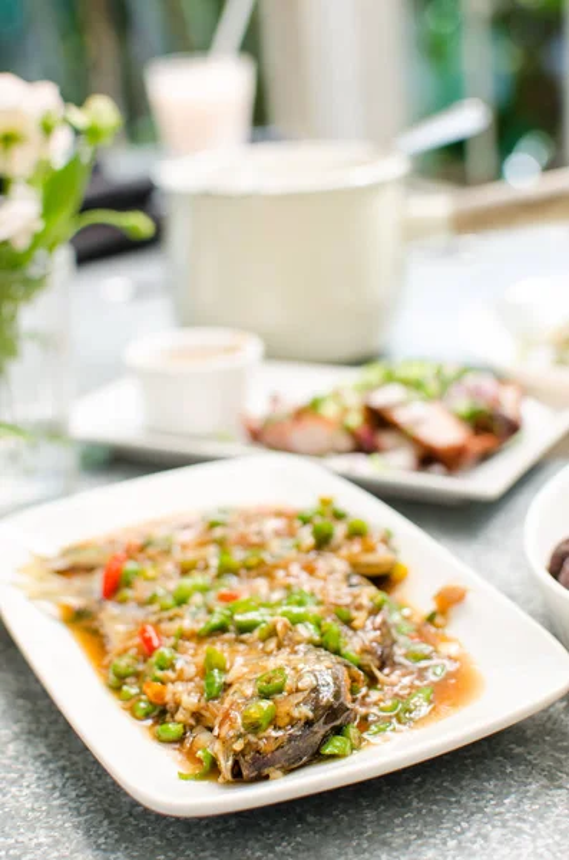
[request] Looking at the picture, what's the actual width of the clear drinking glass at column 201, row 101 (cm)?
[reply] Around 8.5 centimetres
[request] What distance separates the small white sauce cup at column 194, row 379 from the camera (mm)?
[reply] Around 886 millimetres
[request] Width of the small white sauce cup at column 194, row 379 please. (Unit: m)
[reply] Around 0.065 metres
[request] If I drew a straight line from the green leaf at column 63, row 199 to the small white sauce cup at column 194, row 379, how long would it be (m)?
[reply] Around 0.132 metres
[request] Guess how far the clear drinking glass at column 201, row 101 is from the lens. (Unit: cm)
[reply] Around 147.2 centimetres
